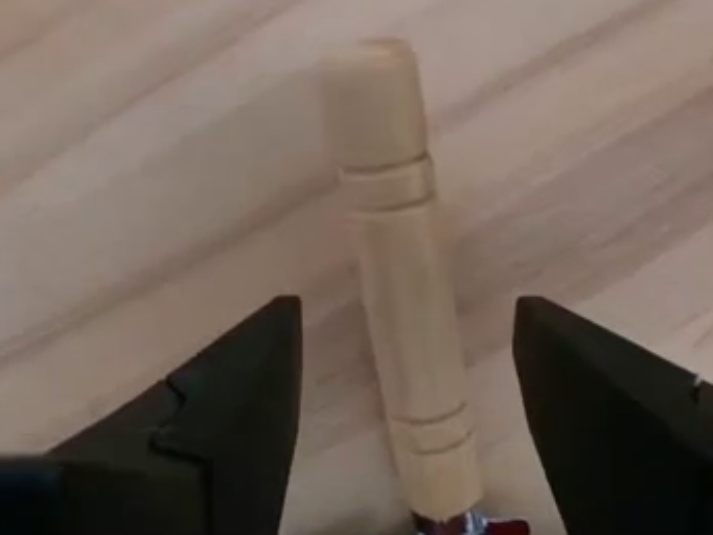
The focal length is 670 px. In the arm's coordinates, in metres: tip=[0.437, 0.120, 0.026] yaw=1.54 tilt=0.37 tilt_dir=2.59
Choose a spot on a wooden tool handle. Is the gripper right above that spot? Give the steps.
Wooden tool handle: at (398, 283)
Going straight down, the gripper lands at: (393, 318)
Gap right in the image ≈ 0.001 m
Gap up in the image ≈ 0.007 m
Image right, in the arm's axes = (cos(yaw), sin(yaw)) = (cos(1.54), sin(1.54)) = (0.031, 1.000)
Image up, in the arm's axes = (-sin(yaw), cos(yaw)) = (-1.000, 0.031)
Move = gap right × image right + gap up × image up = 0.001 × (0.031, 1.000) + 0.007 × (-1.000, 0.031) = (-0.007, 0.001) m
Goal = tip + move = (0.437, 0.120) + (-0.007, 0.001) = (0.430, 0.121) m
Length of the move = √((-0.007)² + 0.001²) = 0.007 m
Lined up (within 0.02 m)? 0.007 < 0.02, so yes
